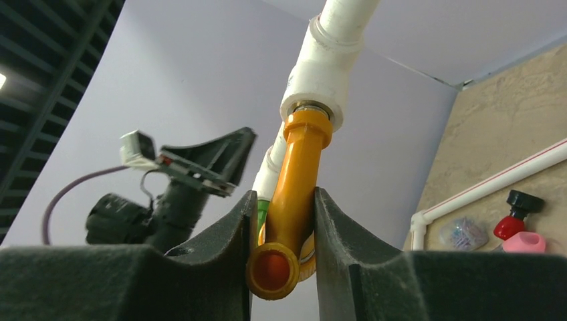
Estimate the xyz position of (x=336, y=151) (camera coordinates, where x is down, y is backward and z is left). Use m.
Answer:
(-0.037, -0.771, -0.126)

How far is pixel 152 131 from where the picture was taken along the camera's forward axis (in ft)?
2.40

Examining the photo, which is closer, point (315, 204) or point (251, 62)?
point (315, 204)

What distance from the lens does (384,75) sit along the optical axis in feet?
2.62

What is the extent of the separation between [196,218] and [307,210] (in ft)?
0.98

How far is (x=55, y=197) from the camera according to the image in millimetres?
684

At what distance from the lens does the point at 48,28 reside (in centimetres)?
190.1

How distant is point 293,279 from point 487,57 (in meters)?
0.76

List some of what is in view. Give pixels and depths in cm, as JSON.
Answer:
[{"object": "white tee", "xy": [321, 73], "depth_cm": 17.6}, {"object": "orange faucet", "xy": [294, 188], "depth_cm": 13.6}]

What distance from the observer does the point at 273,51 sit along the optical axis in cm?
77.2

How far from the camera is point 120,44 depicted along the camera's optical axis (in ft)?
2.43

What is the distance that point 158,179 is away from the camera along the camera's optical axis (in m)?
0.72

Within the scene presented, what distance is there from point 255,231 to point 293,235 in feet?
0.06

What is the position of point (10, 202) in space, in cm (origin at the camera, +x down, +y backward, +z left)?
(27.5, -210.6, 204.4)

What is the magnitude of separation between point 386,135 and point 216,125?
45.4 centimetres

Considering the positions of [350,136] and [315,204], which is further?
[350,136]

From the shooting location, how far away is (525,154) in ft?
1.56

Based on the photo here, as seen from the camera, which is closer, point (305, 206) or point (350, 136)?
point (305, 206)
